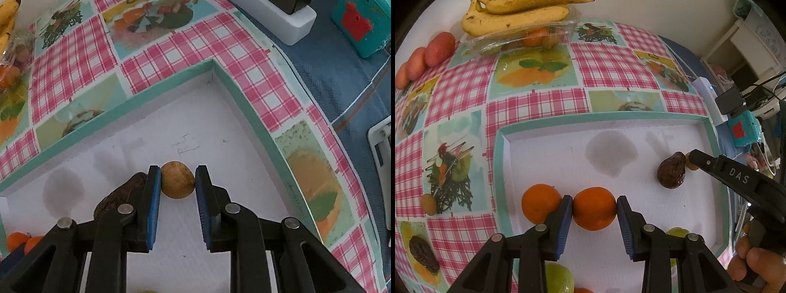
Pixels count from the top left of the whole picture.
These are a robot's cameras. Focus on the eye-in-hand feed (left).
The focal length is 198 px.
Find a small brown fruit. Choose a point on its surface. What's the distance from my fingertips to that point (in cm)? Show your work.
Where the fingertips would meet: pixel (176, 175), depth ≈ 12.9 cm
Small brown fruit: pixel (177, 179), depth ≈ 12.0 cm
Forward = object depth − fingertip depth = 12.0 − 12.9 = -0.9 cm
Right of the fingertips ≈ 0.0 cm
Down from the fingertips ≈ 0.0 cm
Total distance = √(forward² + right² + down²) = √((-0.9)² + 0.0² + 0.0²) = 0.9 cm
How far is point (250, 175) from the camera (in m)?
0.133
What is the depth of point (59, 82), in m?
0.193
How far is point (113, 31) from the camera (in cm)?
20.3
